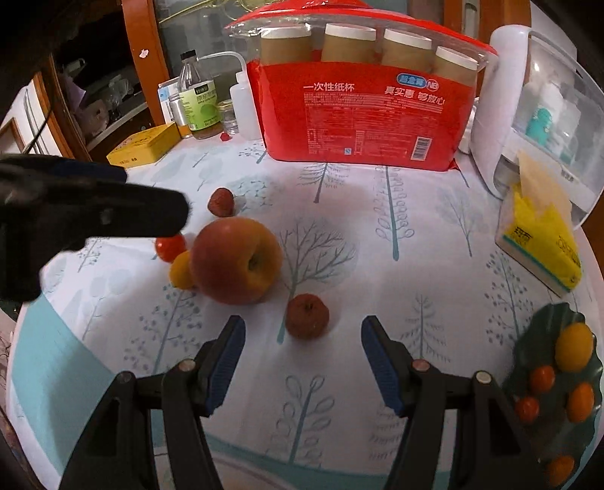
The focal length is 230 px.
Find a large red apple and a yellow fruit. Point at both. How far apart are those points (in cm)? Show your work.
Large red apple: at (236, 259), depth ≈ 14.8 cm
Yellow fruit: at (181, 271), depth ≈ 17.9 cm
Offset in the image plane ≈ 6.2 cm
Depth offset = 17.9 - 14.8 = 3.1 cm
Distance = √(offset in the image plane² + depth offset²) = √(6.2² + 3.1²) = 6.9 cm
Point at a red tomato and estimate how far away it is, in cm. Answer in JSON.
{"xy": [171, 245], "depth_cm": 20.2}
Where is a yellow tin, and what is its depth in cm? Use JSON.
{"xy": [145, 145], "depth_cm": 33.9}
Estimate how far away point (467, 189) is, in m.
0.260
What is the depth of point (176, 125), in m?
0.397
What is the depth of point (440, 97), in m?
0.180
